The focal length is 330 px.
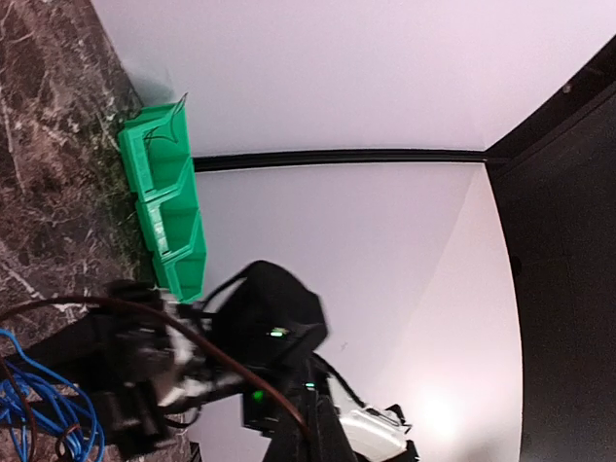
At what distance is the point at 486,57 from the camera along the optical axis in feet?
1.78

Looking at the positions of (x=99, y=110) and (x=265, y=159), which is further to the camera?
(x=265, y=159)

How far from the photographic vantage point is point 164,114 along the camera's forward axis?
1.542 feet

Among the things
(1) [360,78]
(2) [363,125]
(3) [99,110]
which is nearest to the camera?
(3) [99,110]

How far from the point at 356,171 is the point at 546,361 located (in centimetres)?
282.7

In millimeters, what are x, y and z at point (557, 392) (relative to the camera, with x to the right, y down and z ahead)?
(2203, 1413, 2132)

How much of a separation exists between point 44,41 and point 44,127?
92 mm

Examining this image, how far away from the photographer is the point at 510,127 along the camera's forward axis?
0.82m

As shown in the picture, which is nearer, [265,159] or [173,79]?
[173,79]

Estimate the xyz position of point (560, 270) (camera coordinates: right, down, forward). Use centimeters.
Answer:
(228.4, 35.6, 241.6)

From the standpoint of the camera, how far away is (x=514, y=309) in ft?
2.82

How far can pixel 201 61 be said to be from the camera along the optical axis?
51.1 cm

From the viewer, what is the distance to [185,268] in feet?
2.24

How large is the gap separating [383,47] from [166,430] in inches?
24.24

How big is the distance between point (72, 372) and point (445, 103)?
32.31 inches

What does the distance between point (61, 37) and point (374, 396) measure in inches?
36.23

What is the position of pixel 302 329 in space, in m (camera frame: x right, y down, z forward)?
(-0.004, 0.064, 0.211)

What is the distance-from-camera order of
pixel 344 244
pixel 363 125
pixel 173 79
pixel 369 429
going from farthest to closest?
1. pixel 344 244
2. pixel 363 125
3. pixel 173 79
4. pixel 369 429

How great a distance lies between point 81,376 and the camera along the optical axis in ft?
0.49

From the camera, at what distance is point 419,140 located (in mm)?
884

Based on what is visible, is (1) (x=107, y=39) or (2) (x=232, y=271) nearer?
(1) (x=107, y=39)

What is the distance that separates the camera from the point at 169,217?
63.5 centimetres

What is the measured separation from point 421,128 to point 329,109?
275 mm
